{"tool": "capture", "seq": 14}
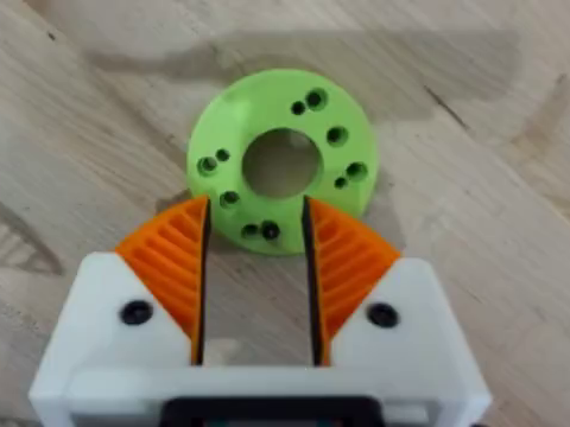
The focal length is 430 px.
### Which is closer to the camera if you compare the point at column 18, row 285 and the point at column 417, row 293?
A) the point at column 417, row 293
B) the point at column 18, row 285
A

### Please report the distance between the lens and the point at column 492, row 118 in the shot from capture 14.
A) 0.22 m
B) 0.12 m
A

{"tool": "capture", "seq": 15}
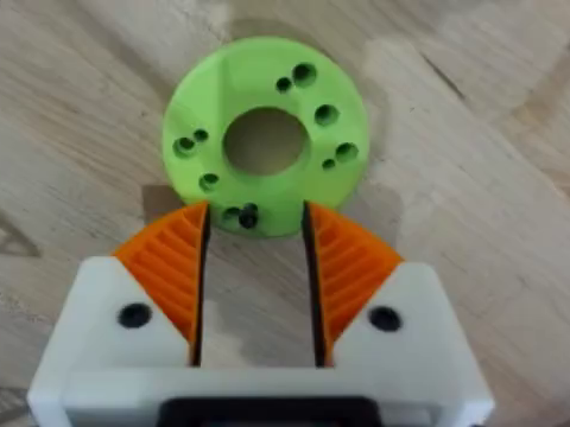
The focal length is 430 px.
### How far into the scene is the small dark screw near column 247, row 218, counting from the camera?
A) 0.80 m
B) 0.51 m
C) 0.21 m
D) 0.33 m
C

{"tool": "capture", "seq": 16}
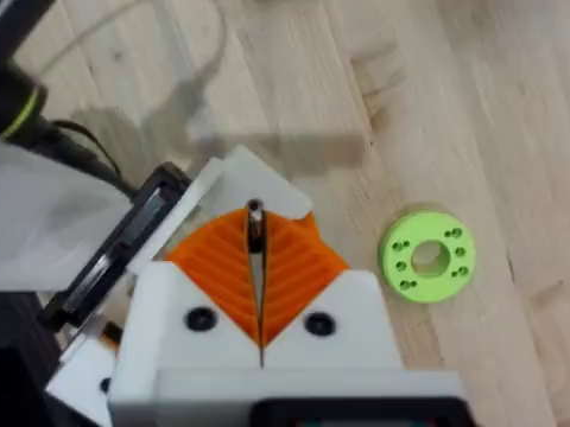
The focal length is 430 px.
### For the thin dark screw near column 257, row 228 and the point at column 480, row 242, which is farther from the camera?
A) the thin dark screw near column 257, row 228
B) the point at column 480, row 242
B

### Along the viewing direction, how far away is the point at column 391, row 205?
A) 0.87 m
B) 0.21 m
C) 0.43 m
C

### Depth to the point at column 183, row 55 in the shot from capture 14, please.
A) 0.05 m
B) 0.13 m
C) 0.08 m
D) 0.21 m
D

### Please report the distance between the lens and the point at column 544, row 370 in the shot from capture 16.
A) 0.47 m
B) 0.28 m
A

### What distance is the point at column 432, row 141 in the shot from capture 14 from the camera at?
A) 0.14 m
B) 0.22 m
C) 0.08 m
B

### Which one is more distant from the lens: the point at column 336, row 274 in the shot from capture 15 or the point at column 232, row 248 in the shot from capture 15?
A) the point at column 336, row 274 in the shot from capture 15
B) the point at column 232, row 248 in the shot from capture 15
B

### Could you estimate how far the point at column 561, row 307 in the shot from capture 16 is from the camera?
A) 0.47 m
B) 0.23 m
A

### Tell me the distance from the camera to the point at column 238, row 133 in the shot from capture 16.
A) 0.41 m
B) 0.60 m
A

